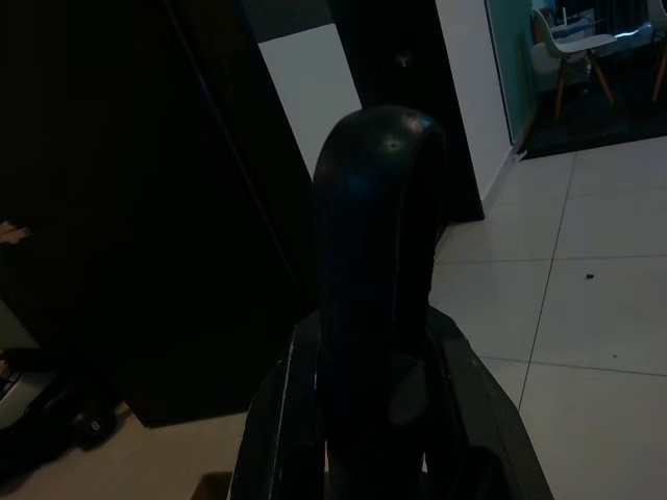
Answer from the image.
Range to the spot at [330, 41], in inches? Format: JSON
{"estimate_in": 43.4}
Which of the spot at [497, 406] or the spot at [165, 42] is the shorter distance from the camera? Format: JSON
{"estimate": "spot at [497, 406]"}
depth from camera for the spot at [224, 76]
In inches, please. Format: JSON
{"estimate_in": 37.0}
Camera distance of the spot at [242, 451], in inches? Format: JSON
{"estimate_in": 2.5}
